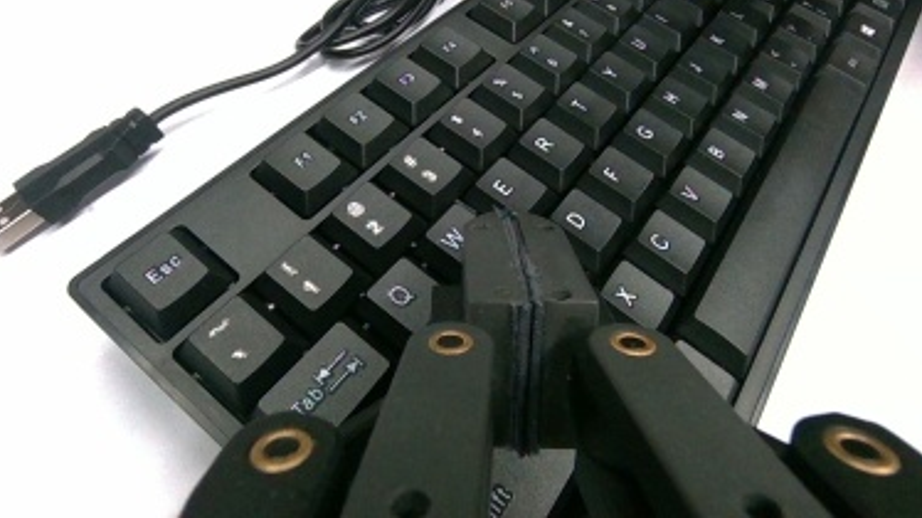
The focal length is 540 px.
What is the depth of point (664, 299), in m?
0.121
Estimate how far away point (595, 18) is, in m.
0.175
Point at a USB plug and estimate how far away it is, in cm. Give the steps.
Location: (62, 183)
Endpoints: (54, 161), (83, 204)
Apparent span = √((83 − 54)² + (204 − 161)²) = 52 px
Physical span ≈ 1.3 cm
Distance from the camera = focal length × physical span / apparent span = 540 × 1.3 / 52 = 13.5 cm
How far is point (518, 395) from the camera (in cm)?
7.9
